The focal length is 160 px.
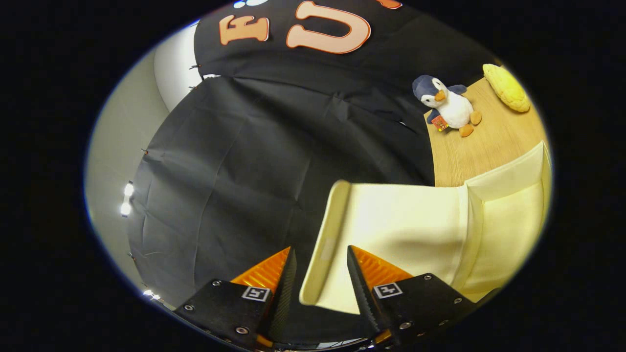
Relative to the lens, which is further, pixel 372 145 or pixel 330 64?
pixel 372 145

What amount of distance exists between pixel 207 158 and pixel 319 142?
561 mm

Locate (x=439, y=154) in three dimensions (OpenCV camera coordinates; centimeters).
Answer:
(41.0, -10.9, 42.3)

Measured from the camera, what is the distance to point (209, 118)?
66.4 centimetres

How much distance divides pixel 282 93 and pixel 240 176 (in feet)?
1.738

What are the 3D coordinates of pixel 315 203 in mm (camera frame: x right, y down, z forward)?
(-13, 107, 692)

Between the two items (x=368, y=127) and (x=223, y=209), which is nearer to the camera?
(x=223, y=209)

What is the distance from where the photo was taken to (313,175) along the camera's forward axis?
0.715 metres

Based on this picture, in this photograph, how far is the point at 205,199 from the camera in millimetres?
588

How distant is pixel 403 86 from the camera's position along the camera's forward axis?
0.498m

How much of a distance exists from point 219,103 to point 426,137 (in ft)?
3.905

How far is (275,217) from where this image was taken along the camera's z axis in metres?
0.643

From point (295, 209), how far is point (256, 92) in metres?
0.746

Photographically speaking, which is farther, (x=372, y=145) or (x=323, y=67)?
(x=372, y=145)

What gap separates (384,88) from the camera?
563 millimetres

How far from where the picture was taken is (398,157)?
78.5 cm

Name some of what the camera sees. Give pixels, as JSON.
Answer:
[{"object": "wooden table", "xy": [484, 146]}]

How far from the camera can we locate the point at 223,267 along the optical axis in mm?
527
